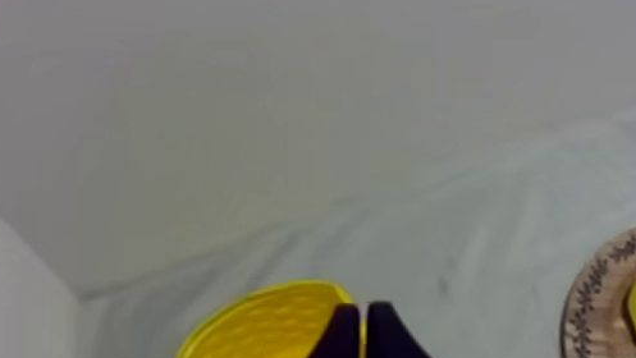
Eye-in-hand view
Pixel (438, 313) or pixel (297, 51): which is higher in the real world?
Pixel (297, 51)
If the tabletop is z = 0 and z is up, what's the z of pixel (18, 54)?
39 centimeters
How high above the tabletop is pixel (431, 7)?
25 centimeters
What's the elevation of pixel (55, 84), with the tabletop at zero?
33 centimeters
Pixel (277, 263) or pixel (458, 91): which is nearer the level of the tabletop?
Pixel (277, 263)
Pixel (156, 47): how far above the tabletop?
32 centimeters
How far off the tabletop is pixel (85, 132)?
26 centimeters
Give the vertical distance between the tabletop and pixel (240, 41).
29 centimeters
